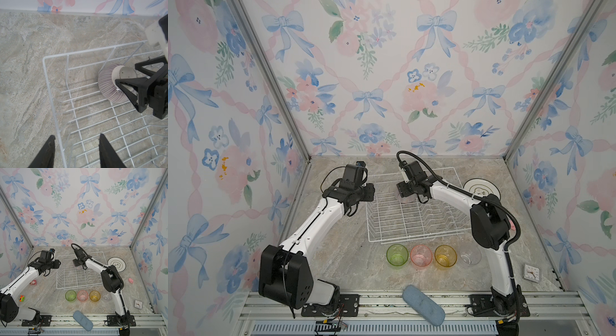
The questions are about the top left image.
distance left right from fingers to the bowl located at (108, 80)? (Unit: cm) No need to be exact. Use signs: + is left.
-9
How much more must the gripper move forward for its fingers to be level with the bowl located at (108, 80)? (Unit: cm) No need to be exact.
16
